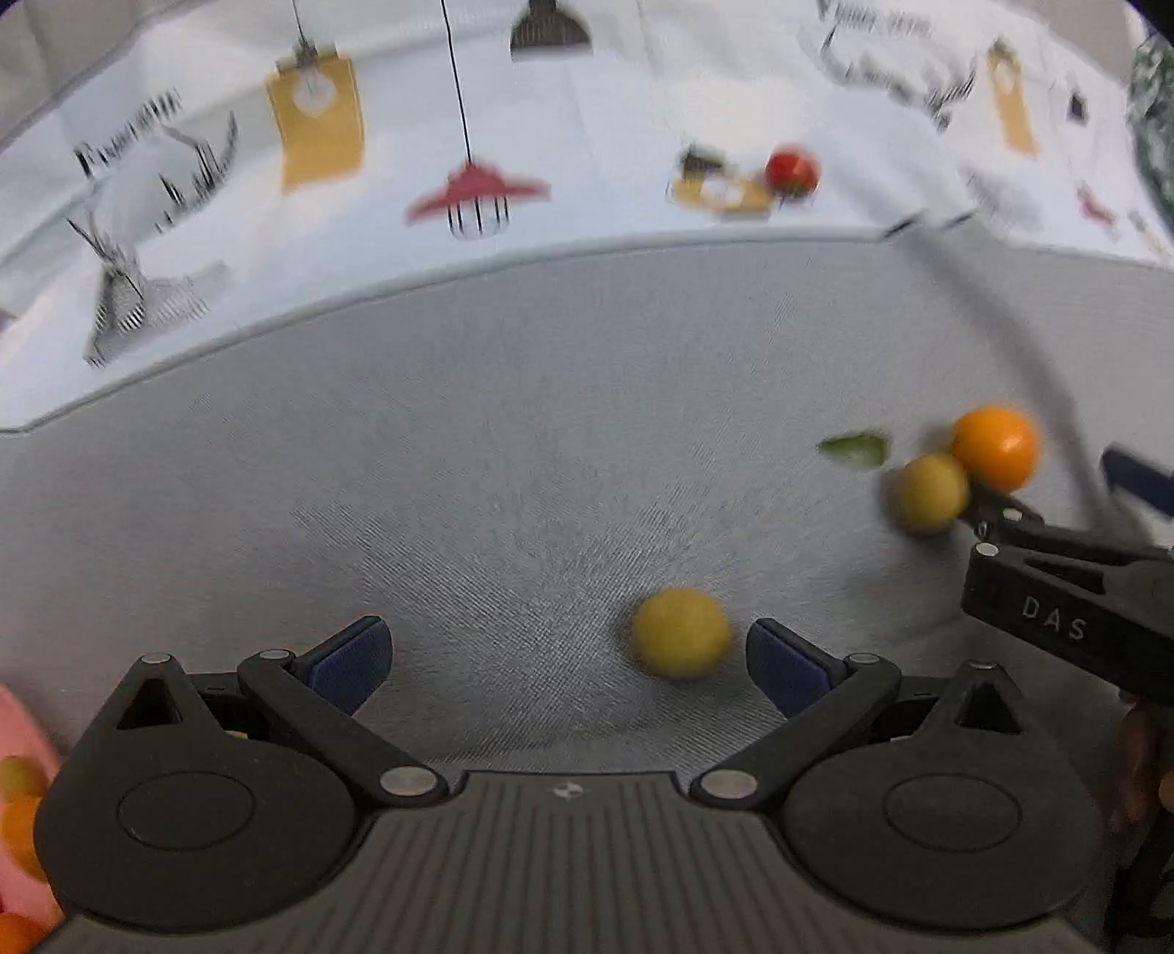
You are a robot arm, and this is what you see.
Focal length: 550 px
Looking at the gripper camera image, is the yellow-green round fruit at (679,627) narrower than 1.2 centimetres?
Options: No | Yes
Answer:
No
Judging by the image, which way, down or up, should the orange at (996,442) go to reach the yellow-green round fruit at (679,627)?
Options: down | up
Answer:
down
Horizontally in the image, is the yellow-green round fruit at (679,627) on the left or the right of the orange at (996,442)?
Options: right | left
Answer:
left
